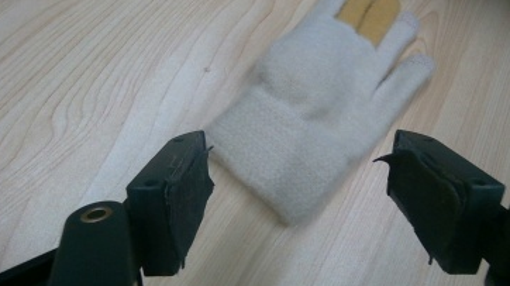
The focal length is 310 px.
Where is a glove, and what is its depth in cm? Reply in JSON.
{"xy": [310, 117], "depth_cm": 18.7}
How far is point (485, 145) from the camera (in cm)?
21.9
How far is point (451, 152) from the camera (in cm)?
8.7
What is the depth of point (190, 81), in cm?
19.3
